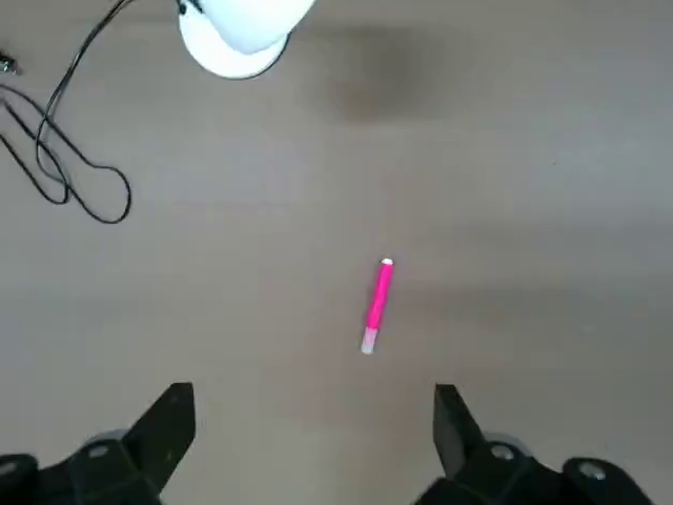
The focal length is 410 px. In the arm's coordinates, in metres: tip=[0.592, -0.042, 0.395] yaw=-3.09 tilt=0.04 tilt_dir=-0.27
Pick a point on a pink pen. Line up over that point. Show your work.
Pink pen: at (378, 305)
Where the gripper would land: (349, 262)
Error right in the picture ~ 0.038 m
Error up in the picture ~ -0.057 m
Picture right, in the arm's axes = (cos(yaw), sin(yaw)) = (cos(-3.09), sin(-3.09)) = (-0.999, -0.052)
Picture up, in the arm's axes = (-sin(yaw), cos(yaw)) = (0.052, -0.999)
Move = error right * picture right + error up * picture up = 0.038 * (-0.999, -0.052) + (-0.057) * (0.052, -0.999) = (-0.041, 0.055) m
Goal = tip + move = (0.592, -0.042) + (-0.041, 0.055) = (0.551, 0.013) m
Distance to move = sqrt((-0.041)**2 + 0.055**2) = 0.069 m
Lined up before the move (within 0.02 m)? 0.069 >= 0.02, so no
